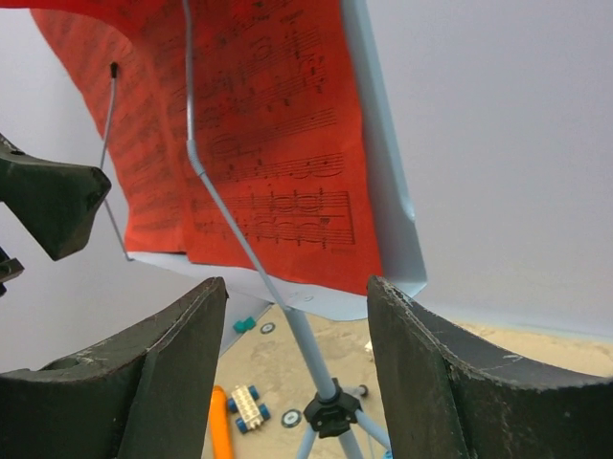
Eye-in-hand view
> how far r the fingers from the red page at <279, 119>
Approximately 0.105 meters
